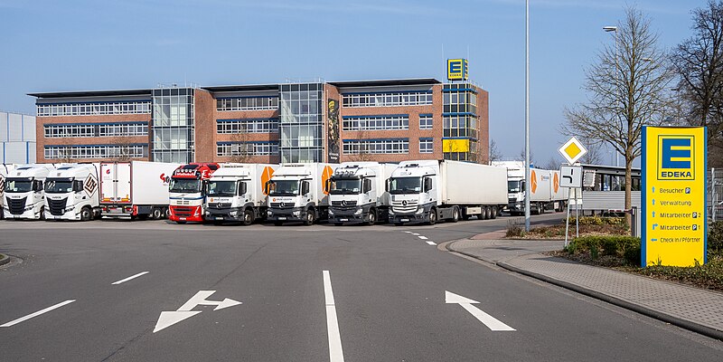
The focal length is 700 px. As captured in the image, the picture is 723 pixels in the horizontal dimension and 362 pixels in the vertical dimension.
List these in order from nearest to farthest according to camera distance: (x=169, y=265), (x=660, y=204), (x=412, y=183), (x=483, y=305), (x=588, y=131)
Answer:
1. (x=483, y=305)
2. (x=660, y=204)
3. (x=169, y=265)
4. (x=588, y=131)
5. (x=412, y=183)

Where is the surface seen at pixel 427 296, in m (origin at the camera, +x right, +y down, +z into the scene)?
(1.08, 1.90, 11.59)

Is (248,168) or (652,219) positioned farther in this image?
(248,168)

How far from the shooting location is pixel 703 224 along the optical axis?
1379cm

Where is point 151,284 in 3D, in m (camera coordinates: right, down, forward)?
(-3.96, 1.95, 13.25)

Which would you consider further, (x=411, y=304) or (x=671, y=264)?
(x=671, y=264)

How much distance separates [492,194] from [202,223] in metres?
18.7

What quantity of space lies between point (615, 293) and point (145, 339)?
7418 mm

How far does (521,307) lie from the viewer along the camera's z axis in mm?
10484

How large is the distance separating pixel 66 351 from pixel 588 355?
5.40 metres

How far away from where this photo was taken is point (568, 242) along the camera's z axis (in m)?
21.9

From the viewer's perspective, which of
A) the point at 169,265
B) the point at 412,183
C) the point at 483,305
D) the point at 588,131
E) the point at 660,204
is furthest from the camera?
the point at 412,183

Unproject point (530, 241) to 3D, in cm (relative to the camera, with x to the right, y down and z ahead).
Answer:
(601, 213, 2497)

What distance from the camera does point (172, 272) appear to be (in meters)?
15.4

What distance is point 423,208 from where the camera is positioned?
37.0 m

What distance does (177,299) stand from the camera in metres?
11.2

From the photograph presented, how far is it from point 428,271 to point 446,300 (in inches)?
177

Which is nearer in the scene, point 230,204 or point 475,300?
point 475,300

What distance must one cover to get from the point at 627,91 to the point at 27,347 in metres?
23.3

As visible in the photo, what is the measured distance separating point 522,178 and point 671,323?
1698 inches

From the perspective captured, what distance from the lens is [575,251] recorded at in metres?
18.1

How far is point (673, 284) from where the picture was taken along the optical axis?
12.3 metres

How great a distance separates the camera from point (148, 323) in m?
8.98
